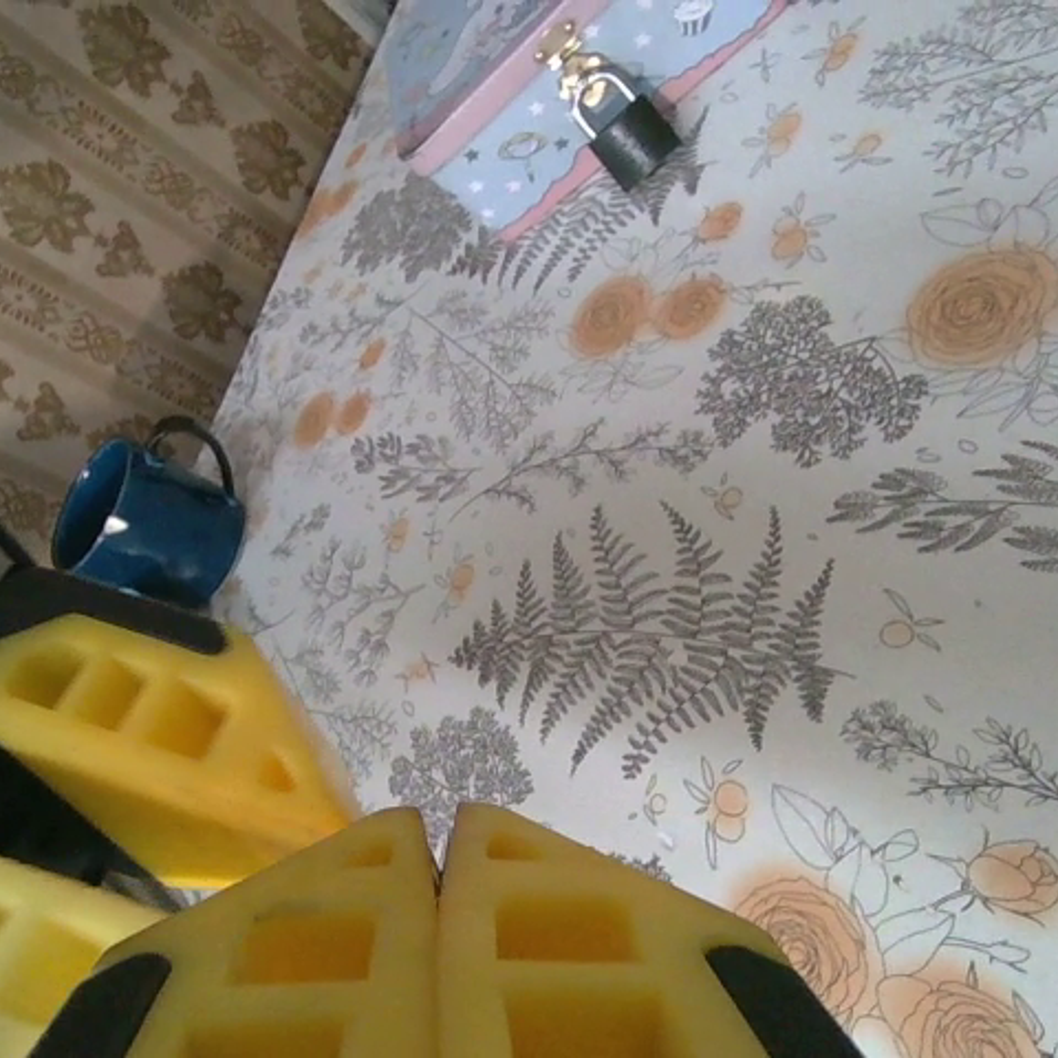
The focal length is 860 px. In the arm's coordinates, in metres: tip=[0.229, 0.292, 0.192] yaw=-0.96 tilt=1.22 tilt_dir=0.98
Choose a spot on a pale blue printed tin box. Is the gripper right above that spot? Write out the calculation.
Pale blue printed tin box: at (486, 126)
Going straight down, the gripper lands at: (988, 996)
Offset right in the picture ≈ -0.059 m
Offset up in the picture ≈ 0.357 m
Picture right, in the arm's axes = (cos(yaw), sin(yaw)) = (cos(-0.96), sin(-0.96)) = (0.574, -0.819)
Picture up, in the arm's axes = (-sin(yaw), cos(yaw)) = (0.819, 0.574)
Move = offset right * picture right + offset up * picture up = -0.059 * (0.574, -0.819) + 0.357 * (0.819, 0.574) = (0.259, 0.253) m
Goal = tip + move = (0.229, 0.292) + (0.259, 0.253) = (0.488, 0.545) m
Length of the move = sqrt(0.259^2 + 0.253^2) = 0.362 m
Lined up (within 0.02 m)? 0.362 >= 0.02, so no
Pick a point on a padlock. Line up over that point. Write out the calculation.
Padlock: at (635, 142)
Going straight down, the gripper lands at: (988, 996)
Offset right in the picture ≈ -0.010 m
Offset up in the picture ≈ 0.333 m
Picture right, in the arm's axes = (cos(yaw), sin(yaw)) = (cos(-0.96), sin(-0.96)) = (0.574, -0.819)
Picture up, in the arm's axes = (-sin(yaw), cos(yaw)) = (0.819, 0.574)
Move = offset right * picture right + offset up * picture up = -0.010 * (0.574, -0.819) + 0.333 * (0.819, 0.574) = (0.267, 0.199) m
Goal = tip + move = (0.229, 0.292) + (0.267, 0.199) = (0.496, 0.491) m
Length of the move = sqrt(0.267^2 + 0.199^2) = 0.333 m
Lined up before moving (within 0.02 m)? 0.333 >= 0.02, so no
